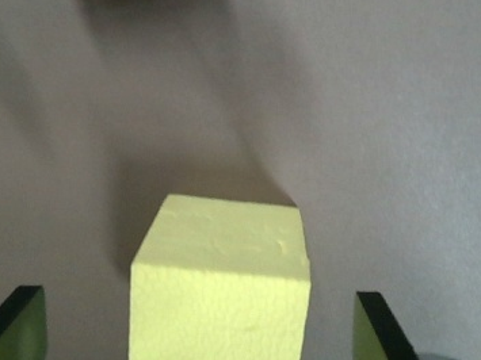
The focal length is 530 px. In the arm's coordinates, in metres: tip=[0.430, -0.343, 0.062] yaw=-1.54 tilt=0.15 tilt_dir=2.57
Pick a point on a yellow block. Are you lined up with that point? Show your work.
Yellow block: pixel (218, 310)
Going straight down, the gripper lands at: (203, 303)
Error right in the image: about 0.005 m
Error up in the image: about -0.002 m
Image right, in the arm's axes = (cos(yaw), sin(yaw)) = (cos(-1.54), sin(-1.54)) = (0.031, -1.000)
Image up, in the arm's axes = (-sin(yaw), cos(yaw)) = (1.000, 0.031)
Move = error right * image right + error up * image up = 0.005 * (0.031, -1.000) + (-0.002) * (1.000, 0.031) = (-0.002, -0.005) m
New position = tip + move = (0.430, -0.343) + (-0.002, -0.005) = (0.428, -0.348) m
Distance to move = sqrt((-0.002)^2 + (-0.005)^2) = 0.005 m
Lined up (within 0.02 m)? 0.005 < 0.02, so yes
